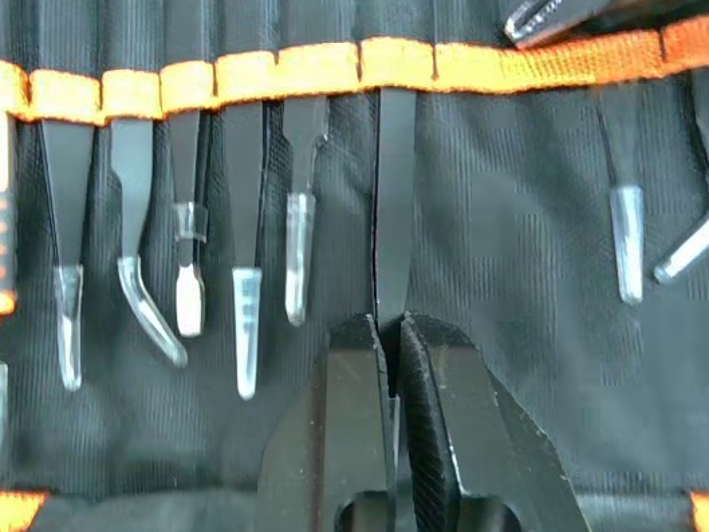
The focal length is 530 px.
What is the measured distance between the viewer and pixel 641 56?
0.113 m

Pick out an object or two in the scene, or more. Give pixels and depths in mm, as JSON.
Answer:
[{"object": "tweezers", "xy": [392, 197], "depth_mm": 113}]

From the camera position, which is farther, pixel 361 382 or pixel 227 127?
pixel 227 127

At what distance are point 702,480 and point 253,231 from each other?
106mm

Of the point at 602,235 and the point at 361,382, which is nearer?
the point at 361,382

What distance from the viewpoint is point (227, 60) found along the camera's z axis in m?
0.117

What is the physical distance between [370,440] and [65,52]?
0.111 m

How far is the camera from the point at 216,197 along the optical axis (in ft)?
0.386

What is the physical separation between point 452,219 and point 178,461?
0.264ft

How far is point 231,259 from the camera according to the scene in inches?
4.59

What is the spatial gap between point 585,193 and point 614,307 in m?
0.025

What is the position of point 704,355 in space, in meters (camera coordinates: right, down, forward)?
(0.071, 0.018, 0.108)

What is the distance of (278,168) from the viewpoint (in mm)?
118

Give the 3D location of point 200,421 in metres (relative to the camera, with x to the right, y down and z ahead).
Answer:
(-0.034, 0.034, 0.116)

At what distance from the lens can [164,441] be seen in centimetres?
11.6

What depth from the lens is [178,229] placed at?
0.375 feet

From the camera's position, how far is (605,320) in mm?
111
